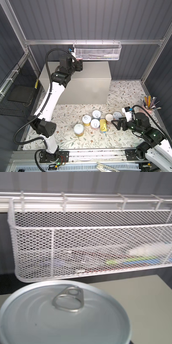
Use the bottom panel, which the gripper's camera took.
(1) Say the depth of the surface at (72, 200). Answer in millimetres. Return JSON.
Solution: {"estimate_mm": 296}
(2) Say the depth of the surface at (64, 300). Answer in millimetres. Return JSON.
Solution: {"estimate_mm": 101}
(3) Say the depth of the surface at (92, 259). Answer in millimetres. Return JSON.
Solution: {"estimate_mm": 286}
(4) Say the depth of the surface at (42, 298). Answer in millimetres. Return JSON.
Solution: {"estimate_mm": 96}
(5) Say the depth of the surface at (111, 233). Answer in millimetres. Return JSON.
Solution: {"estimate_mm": 253}
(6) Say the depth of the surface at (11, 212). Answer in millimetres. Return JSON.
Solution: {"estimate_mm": 229}
